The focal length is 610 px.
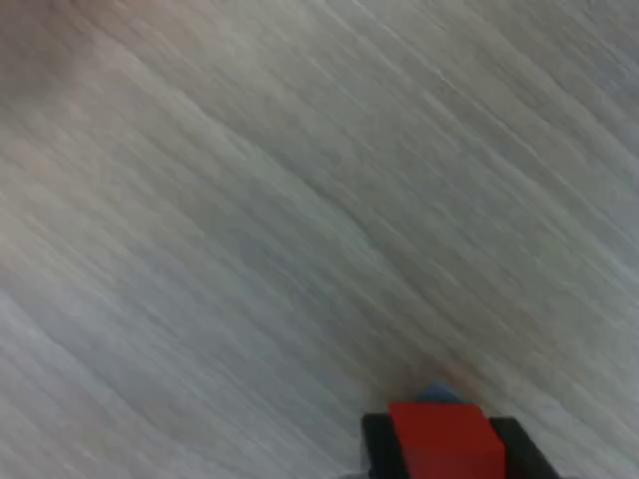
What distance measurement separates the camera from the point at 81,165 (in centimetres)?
17.0

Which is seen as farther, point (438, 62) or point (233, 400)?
point (233, 400)

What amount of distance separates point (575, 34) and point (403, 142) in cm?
4.8

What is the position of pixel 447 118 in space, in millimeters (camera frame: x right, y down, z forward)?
(33, -32, 156)

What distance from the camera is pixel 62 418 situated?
0.606 ft

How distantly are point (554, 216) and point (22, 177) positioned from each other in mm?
145

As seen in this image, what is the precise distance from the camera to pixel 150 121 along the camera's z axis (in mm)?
166

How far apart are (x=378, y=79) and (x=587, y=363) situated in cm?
9.3

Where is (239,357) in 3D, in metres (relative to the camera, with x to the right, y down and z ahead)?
(-0.023, 0.033, 0.175)

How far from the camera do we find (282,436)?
0.582 ft

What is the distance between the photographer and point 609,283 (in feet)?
0.522

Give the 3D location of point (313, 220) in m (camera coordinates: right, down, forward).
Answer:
(-0.001, -0.006, 0.165)

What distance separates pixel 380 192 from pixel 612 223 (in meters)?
0.059

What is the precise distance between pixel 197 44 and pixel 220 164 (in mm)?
31

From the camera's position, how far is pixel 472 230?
0.161 metres

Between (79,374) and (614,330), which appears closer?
(614,330)

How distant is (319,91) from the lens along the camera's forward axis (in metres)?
0.159

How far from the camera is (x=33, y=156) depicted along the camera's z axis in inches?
6.74

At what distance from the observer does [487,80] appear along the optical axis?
15.4 cm

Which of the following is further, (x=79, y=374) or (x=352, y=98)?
(x=79, y=374)

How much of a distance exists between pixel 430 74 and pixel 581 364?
0.086 meters
